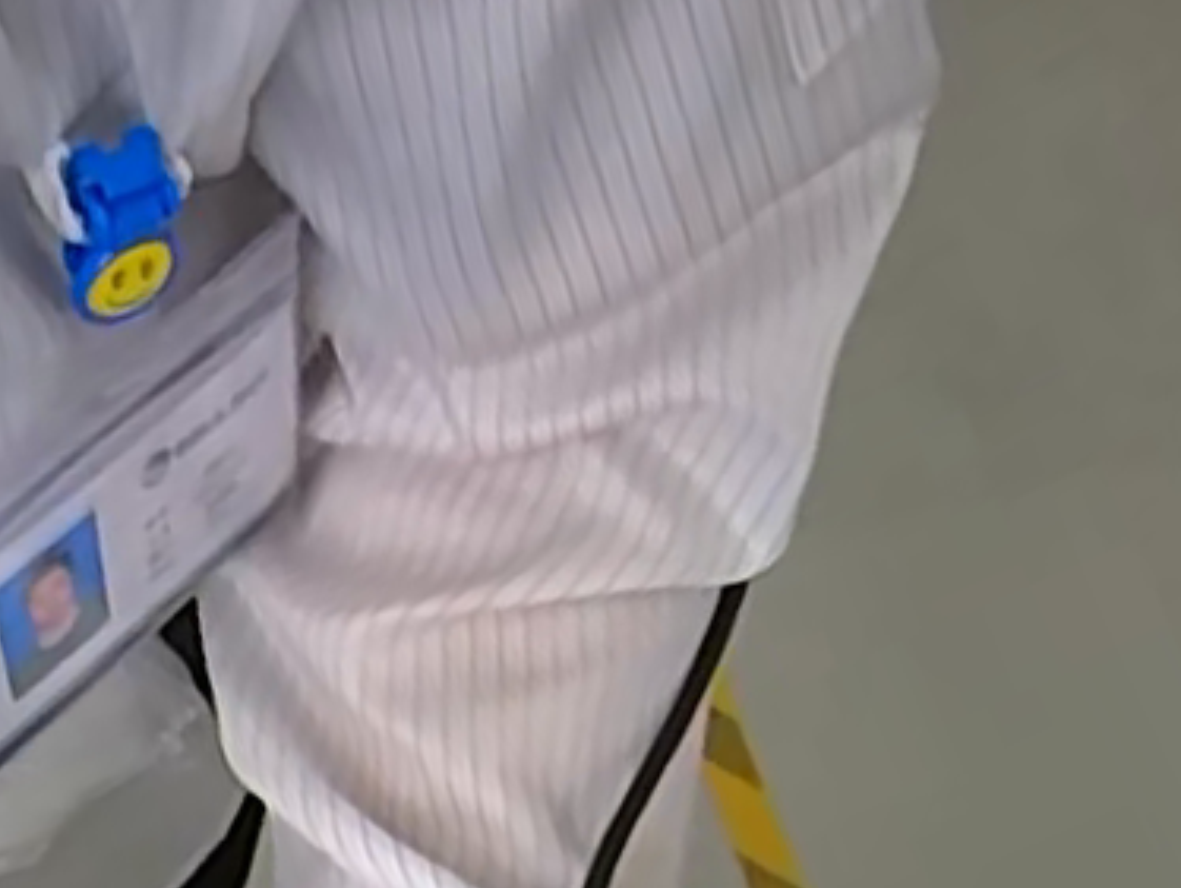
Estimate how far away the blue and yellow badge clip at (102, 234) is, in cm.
28.3
